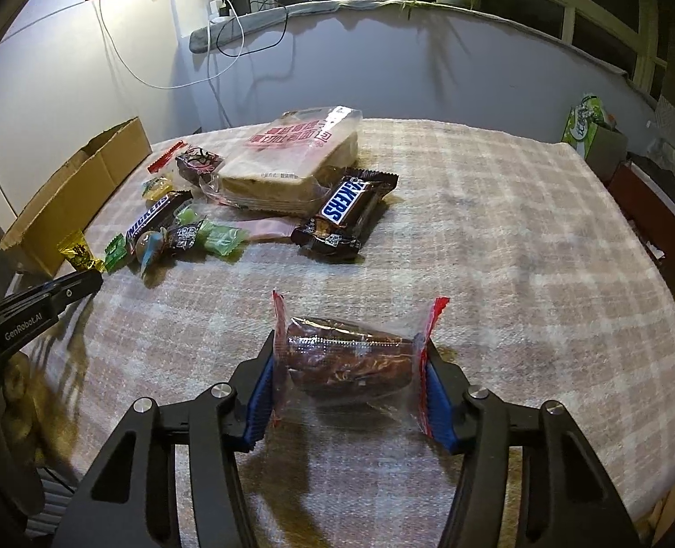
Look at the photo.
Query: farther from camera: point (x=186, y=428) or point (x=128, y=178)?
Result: Point (x=128, y=178)
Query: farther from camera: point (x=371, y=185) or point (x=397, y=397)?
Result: Point (x=371, y=185)
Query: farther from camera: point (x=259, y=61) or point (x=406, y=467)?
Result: Point (x=259, y=61)
